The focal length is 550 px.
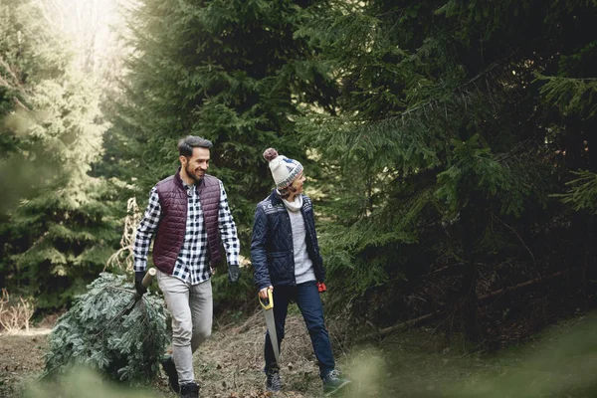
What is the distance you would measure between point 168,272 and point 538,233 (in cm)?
381

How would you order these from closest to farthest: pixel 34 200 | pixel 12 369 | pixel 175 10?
pixel 12 369, pixel 175 10, pixel 34 200

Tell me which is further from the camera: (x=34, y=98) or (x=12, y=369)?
(x=34, y=98)

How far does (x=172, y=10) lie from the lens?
31.6ft

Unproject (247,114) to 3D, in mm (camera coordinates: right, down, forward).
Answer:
(-831, -1363, 8859)

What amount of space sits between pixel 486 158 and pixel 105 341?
3.68m

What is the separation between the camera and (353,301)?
6.44m

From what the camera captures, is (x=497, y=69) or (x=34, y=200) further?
(x=34, y=200)

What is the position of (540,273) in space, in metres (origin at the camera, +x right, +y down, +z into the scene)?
(2.59, 0.79, 5.84)

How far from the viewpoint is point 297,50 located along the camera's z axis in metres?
9.55

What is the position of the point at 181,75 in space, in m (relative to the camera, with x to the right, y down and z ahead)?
(-1.98, -2.10, 9.25)

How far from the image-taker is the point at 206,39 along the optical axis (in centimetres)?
944

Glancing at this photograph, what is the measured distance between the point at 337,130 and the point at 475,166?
134cm

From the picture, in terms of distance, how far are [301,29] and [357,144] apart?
176 cm

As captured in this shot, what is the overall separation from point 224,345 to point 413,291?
10.7 feet

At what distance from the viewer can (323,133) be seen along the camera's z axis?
5.10m

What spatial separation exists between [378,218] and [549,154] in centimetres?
184

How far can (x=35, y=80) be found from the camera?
15336 millimetres

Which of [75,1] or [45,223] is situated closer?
[45,223]

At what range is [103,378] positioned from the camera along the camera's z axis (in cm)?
479

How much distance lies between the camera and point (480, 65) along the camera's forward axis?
5730 mm

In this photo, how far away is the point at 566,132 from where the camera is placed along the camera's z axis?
17.3 ft

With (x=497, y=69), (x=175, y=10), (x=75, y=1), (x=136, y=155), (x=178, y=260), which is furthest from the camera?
(x=75, y=1)
